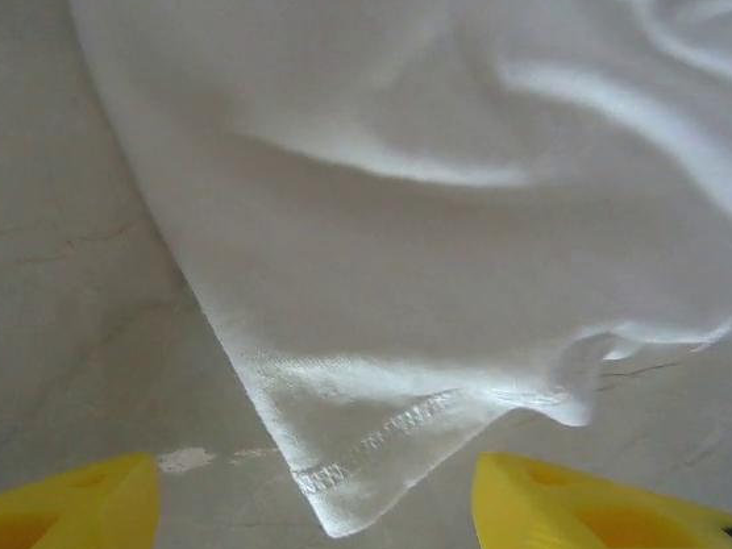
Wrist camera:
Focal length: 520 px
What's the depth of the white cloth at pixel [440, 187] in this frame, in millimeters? 125
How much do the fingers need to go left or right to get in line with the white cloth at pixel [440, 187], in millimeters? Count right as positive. +31
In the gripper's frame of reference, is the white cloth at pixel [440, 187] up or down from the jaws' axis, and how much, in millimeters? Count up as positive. +39
